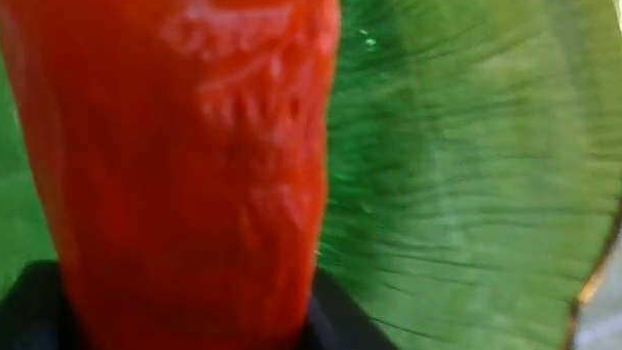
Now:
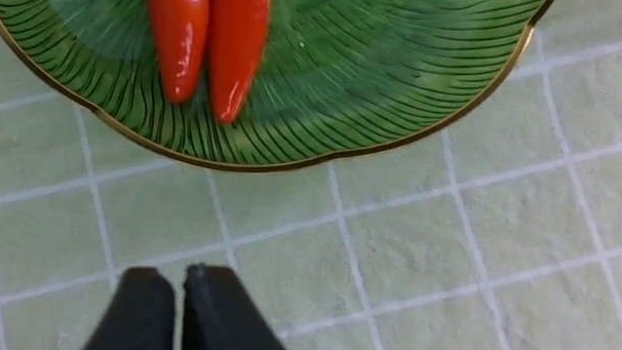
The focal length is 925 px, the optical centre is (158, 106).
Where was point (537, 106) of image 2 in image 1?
out of view
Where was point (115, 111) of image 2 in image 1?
out of view
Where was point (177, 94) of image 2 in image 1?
out of view
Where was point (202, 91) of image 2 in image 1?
out of view
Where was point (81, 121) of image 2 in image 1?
out of view
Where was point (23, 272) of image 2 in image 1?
out of view
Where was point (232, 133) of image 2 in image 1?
out of view
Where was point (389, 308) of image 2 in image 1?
out of view
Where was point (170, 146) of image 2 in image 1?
out of view
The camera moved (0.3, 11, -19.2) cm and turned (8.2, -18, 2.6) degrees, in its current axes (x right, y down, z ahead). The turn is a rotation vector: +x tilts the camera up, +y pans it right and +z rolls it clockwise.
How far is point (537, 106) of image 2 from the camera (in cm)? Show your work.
Same point in image 1: out of view, so can't triangulate
Depth ≈ 37.9 cm
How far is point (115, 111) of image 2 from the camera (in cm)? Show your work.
Same point in image 1: out of view, so can't triangulate
Depth ≈ 35.6 cm
